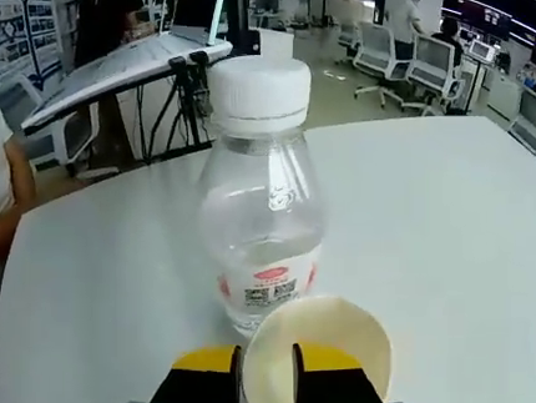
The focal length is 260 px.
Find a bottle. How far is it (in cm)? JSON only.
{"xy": [262, 216], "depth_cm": 9.0}
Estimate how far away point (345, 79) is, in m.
2.958
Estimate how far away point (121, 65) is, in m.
0.252
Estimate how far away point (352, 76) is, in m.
3.080
